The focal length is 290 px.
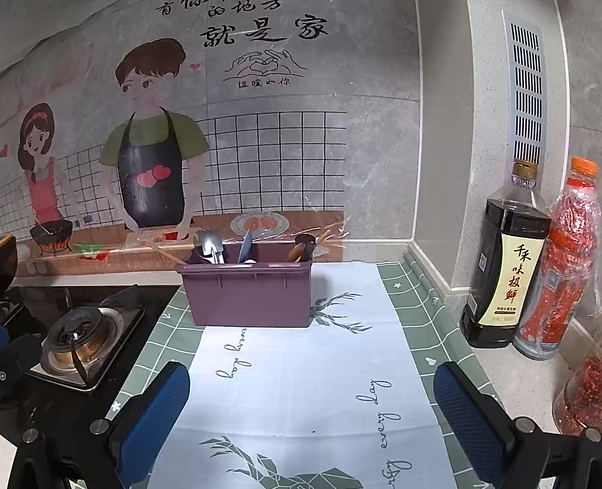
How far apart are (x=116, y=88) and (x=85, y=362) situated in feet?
1.759

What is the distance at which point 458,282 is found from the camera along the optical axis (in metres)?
0.394

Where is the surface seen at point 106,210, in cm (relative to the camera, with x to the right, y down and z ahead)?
(-45.6, -9.4, 56.8)

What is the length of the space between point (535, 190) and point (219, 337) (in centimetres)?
48.4

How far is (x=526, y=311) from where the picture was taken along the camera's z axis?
30.9cm

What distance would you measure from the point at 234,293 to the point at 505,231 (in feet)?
1.195

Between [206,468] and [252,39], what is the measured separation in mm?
642

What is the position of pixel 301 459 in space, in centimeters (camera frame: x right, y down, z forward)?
(-0.1, 20.3, 22.1)

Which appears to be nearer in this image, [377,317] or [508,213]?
[508,213]

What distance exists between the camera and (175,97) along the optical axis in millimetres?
480

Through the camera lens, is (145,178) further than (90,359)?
Yes

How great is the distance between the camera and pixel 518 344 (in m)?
0.320

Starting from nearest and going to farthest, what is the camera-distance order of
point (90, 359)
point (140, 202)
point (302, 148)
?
point (90, 359) → point (302, 148) → point (140, 202)

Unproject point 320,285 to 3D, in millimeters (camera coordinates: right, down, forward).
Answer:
(36, 74, 525)

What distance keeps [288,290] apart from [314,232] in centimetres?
21.3

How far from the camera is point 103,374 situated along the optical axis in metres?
0.304

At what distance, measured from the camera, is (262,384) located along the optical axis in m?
0.316

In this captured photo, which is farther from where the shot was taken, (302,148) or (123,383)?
(302,148)

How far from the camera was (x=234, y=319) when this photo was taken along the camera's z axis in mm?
413

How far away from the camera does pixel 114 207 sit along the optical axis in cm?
56.6

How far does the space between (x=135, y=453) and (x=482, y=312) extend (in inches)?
15.83

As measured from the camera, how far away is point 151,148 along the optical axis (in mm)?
517

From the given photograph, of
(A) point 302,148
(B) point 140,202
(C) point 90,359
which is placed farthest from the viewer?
(B) point 140,202
